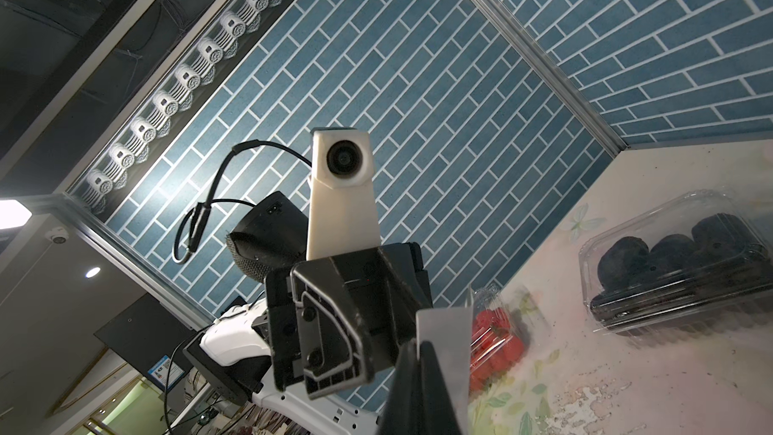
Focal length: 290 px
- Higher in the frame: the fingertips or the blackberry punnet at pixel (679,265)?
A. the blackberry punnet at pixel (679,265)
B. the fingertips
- A
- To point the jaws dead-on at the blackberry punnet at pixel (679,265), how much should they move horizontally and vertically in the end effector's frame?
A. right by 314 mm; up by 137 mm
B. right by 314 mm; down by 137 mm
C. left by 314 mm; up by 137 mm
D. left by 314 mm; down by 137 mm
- B
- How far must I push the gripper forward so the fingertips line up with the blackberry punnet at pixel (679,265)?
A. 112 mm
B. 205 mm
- B
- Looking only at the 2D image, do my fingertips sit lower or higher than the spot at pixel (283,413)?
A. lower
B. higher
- B
